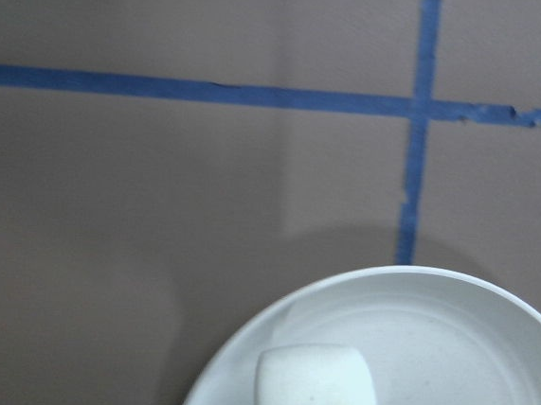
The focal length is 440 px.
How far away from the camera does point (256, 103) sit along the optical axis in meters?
0.212

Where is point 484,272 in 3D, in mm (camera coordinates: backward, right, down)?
(-224, 110, 36)

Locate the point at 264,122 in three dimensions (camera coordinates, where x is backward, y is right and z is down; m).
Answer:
(-0.213, -0.003, -0.039)

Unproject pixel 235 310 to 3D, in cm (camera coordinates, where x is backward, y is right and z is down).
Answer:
(-21.8, -1.7, 5.3)

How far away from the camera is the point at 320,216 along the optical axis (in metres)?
0.217

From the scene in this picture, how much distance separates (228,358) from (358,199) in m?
0.096

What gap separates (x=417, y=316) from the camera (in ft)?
0.714

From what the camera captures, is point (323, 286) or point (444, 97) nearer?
point (323, 286)

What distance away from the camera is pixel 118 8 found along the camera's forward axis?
20.6 cm

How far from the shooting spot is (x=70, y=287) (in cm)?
21.4

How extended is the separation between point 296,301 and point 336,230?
44 millimetres

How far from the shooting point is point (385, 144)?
217 mm

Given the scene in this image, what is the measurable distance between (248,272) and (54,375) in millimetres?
106

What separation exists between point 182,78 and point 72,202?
0.258 feet

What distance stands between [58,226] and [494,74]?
0.225 meters

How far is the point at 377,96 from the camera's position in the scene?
0.215 meters

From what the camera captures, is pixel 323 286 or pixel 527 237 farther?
pixel 527 237

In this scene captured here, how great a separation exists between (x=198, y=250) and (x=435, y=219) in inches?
4.68

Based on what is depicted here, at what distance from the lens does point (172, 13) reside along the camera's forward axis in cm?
20.8

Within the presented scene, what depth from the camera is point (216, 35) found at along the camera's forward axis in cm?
20.9
